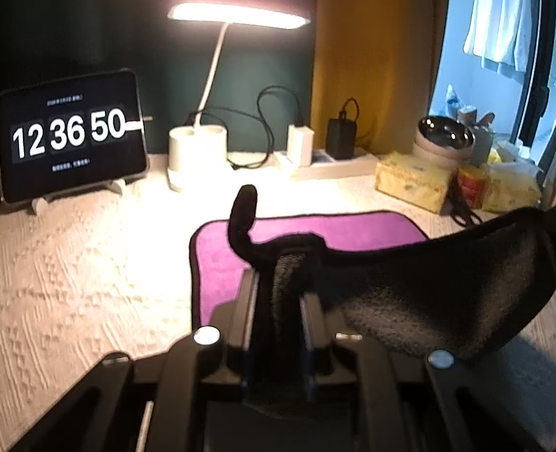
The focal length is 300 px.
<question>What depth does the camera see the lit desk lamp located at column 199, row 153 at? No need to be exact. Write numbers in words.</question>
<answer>seventeen inches</answer>
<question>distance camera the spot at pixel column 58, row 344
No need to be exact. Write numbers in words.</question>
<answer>eight inches</answer>
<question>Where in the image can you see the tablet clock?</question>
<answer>column 72, row 144</answer>
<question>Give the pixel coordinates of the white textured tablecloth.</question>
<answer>column 57, row 281</answer>
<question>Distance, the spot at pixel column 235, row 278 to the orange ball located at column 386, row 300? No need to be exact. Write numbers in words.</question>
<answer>not visible</answer>
